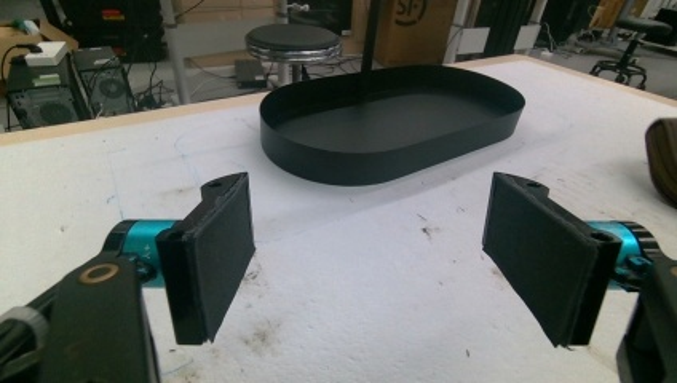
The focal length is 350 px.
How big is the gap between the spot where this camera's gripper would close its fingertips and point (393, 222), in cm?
12.4

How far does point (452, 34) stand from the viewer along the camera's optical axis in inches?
78.49

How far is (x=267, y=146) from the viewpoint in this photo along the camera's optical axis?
0.930 feet

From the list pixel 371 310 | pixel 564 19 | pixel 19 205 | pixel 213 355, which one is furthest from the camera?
pixel 564 19

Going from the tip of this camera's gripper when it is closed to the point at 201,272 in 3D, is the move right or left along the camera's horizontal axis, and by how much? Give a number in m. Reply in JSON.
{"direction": "left", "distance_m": 0.039}

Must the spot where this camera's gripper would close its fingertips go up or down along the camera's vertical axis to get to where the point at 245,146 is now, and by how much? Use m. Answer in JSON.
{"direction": "up", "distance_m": 0.046}

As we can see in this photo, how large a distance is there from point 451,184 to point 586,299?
21.5 centimetres

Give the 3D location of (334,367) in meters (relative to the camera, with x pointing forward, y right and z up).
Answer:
(0.149, -0.001, -0.077)

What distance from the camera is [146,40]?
6.424 feet

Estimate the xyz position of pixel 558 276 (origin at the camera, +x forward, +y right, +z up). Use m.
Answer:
(0.075, 0.048, -0.019)

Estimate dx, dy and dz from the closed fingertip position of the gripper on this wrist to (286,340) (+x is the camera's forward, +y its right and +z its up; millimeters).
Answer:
(46, -34, -62)

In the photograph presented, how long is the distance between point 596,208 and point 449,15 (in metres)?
2.18

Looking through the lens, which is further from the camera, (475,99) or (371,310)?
(475,99)

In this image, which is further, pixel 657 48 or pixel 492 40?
pixel 657 48

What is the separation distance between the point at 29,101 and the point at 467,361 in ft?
4.59

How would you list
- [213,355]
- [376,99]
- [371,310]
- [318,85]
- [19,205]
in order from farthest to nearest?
[376,99]
[318,85]
[19,205]
[371,310]
[213,355]

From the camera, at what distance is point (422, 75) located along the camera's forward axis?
1.432 ft

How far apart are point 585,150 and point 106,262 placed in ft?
1.34

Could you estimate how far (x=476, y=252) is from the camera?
0.21 metres

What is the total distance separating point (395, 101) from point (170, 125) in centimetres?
24.7

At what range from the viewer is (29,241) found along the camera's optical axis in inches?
7.98

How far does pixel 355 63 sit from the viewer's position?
7.862 feet

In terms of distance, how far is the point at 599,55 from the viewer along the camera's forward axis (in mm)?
2972

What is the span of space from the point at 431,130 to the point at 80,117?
126.9 cm

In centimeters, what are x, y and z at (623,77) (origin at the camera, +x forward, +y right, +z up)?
(251.7, 210.4, 83.2)

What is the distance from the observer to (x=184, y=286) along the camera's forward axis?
0.232 ft

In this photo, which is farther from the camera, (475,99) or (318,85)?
(475,99)
